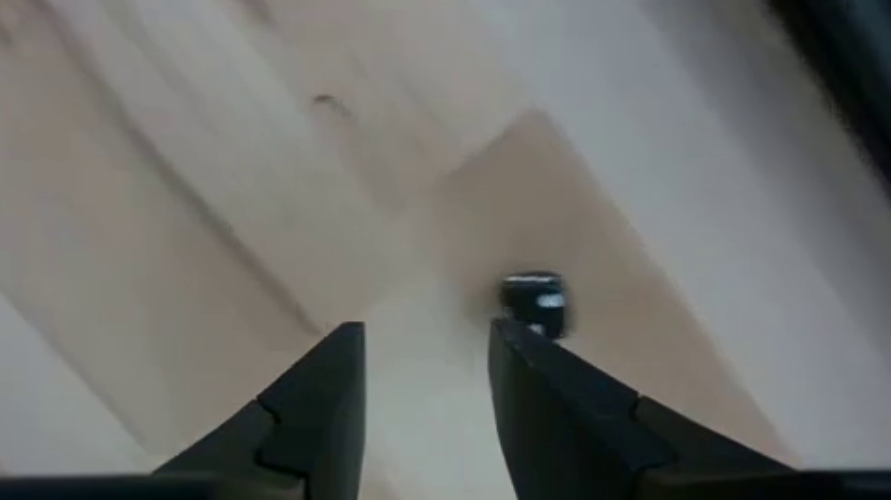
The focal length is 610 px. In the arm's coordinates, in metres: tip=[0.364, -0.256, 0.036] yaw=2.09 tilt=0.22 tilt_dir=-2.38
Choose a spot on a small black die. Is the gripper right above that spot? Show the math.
Small black die: pixel (531, 290)
Spot straight below the gripper: (433, 300)
Offset right in the image ≈ 0.023 m
Offset up in the image ≈ 0.004 m
Image right, in the arm's axes = (cos(yaw), sin(yaw)) = (cos(2.09), sin(2.09)) = (-0.496, 0.868)
Image up, in the arm's axes = (-sin(yaw), cos(yaw)) = (-0.868, -0.496)
Move = offset right * image right + offset up * image up = 0.023 * (-0.496, 0.868) + 0.004 * (-0.868, -0.496) = (-0.015, 0.018) m
Target = tip + move = (0.364, -0.256) + (-0.015, 0.018) = (0.349, -0.238) m
Distance to move = sqrt((-0.015)^2 + 0.018^2) = 0.023 m
Lined up (within 0.02 m)? 0.023 >= 0.02, so no
